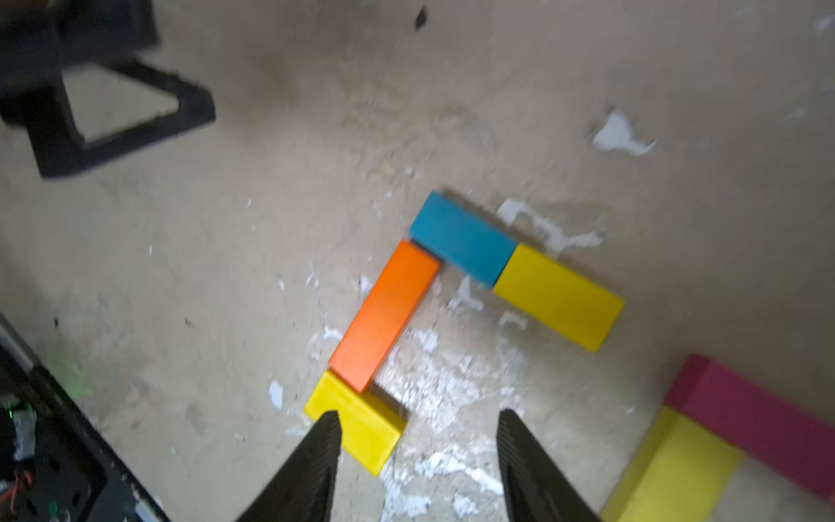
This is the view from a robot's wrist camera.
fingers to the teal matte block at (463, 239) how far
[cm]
10.5 cm
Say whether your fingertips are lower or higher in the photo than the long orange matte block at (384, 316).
Lower
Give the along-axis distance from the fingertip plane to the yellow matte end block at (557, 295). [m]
0.073 m
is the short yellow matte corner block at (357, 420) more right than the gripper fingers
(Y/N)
N
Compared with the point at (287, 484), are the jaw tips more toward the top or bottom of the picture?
Top
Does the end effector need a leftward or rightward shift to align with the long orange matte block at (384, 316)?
Left
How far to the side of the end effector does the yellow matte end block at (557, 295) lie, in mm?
Right 77 mm
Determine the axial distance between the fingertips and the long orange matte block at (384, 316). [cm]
8.6 cm
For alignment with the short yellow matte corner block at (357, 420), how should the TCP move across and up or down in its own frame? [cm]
Left 3.6 cm, down 7.5 cm
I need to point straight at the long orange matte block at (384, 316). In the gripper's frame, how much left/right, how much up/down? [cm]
Left 2.0 cm, down 2.3 cm
